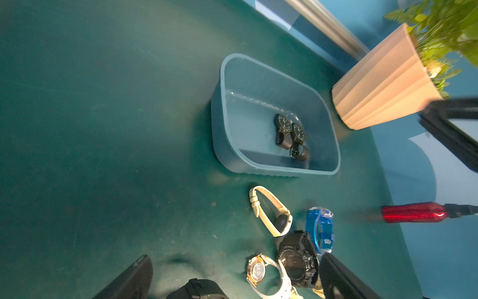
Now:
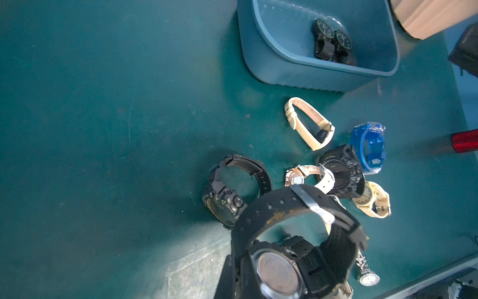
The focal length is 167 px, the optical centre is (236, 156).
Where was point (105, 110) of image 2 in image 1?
[49, 209]
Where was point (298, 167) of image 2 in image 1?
[260, 255]
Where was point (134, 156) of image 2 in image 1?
[76, 264]
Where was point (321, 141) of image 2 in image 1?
[281, 231]
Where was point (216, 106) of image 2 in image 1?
[182, 196]
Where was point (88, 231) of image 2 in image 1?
out of view
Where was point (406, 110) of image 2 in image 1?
[348, 188]
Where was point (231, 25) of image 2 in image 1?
[205, 115]
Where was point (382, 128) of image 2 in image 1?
[330, 214]
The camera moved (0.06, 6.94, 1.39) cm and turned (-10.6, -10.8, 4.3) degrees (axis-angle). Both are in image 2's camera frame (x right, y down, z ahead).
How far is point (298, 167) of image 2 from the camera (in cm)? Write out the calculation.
Same point in image 1: (260, 255)
Lens distortion: small, but non-square pixels can throw off triangulation
Estimated depth ≈ 23.3 cm
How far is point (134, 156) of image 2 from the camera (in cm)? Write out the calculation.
Same point in image 1: (76, 264)
Lens distortion: small, but non-square pixels can throw off triangulation
Estimated depth ≈ 17.5 cm
